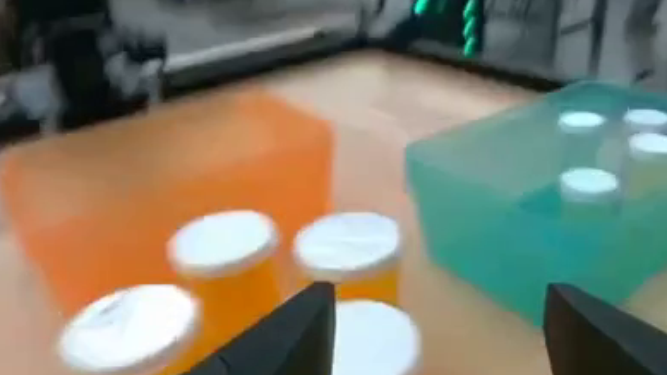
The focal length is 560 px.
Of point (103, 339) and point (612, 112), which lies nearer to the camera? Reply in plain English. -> Between point (103, 339) and point (612, 112), the lens is nearest to point (103, 339).
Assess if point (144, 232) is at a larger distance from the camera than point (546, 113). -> no
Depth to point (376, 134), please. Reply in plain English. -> The range from the camera to point (376, 134) is 0.55 metres.
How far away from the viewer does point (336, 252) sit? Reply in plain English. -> The range from the camera to point (336, 252) is 0.24 metres.
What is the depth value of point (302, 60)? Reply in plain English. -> The range from the camera to point (302, 60) is 0.82 metres.
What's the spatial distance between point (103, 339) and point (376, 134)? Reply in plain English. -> Point (103, 339) and point (376, 134) are 0.38 metres apart.
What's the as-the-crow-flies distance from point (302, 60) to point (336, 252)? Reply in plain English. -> The direct distance between point (302, 60) and point (336, 252) works out to 0.62 metres.
